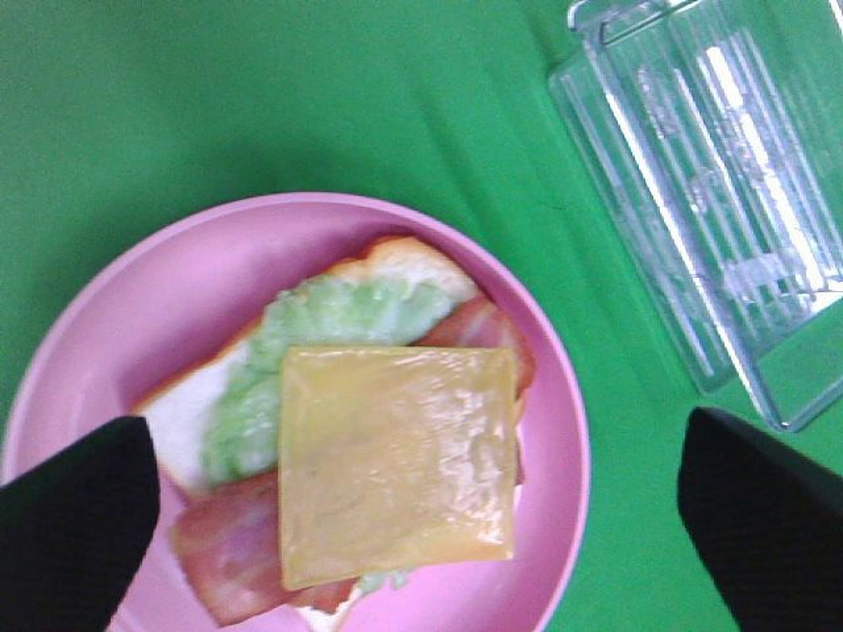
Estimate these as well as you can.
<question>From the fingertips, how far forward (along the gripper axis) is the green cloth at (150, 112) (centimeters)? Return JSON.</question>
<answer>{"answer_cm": 15.3}</answer>
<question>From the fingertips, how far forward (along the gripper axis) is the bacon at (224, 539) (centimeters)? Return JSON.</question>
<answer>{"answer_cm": 7.8}</answer>
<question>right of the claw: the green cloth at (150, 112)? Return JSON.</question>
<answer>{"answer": false}</answer>
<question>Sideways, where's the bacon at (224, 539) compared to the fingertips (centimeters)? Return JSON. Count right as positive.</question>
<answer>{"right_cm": -6.5}</answer>
